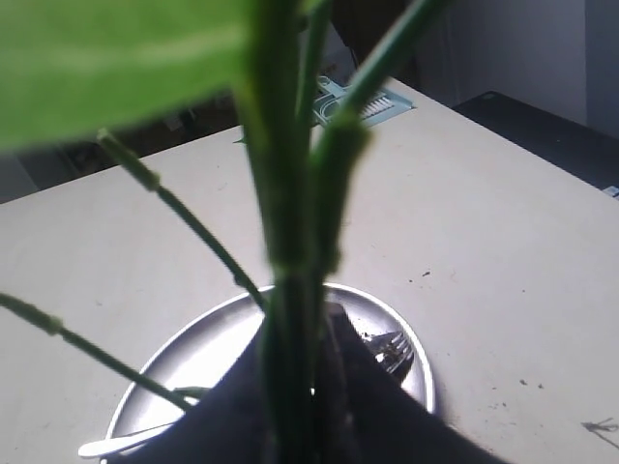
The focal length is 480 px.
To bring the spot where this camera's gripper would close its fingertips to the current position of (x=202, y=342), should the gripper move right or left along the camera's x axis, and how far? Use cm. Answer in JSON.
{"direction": "left", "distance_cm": 7.1}

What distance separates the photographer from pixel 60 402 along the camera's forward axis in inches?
12.69

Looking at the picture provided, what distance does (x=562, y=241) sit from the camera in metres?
0.314

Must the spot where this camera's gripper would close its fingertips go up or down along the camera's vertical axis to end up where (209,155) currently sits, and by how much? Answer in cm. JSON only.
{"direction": "up", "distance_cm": 10.4}

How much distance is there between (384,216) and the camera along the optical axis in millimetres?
393

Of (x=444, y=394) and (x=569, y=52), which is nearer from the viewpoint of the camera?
(x=444, y=394)

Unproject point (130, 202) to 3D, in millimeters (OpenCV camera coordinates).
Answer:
(-208, -11, 558)

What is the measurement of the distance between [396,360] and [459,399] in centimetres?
3.7

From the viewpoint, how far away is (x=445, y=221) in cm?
36.4

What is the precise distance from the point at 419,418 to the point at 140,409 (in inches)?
10.51

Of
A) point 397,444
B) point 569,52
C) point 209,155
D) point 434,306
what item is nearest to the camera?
point 397,444

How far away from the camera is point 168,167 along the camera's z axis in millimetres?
613

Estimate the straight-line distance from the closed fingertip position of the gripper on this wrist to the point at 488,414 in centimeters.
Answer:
15.8

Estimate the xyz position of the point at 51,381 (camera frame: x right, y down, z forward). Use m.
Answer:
(-0.182, 0.121, 0.342)

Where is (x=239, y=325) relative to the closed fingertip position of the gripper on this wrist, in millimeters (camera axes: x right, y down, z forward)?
(-47, 47, 211)

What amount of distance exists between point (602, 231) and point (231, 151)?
16.32 inches

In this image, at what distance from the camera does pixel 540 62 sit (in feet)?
3.138

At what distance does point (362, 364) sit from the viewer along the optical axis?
0.284ft

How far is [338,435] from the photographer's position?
2.54 inches

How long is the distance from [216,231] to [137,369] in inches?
6.06

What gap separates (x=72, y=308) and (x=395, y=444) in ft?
1.354

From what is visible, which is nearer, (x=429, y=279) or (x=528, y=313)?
(x=528, y=313)

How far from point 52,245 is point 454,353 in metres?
0.443

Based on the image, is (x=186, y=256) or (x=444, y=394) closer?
(x=444, y=394)

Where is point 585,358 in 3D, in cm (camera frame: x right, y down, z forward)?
(14.0, 7.4, 24.3)

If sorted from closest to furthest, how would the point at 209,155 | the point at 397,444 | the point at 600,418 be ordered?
the point at 397,444 → the point at 600,418 → the point at 209,155

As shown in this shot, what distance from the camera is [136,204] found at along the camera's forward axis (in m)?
0.548
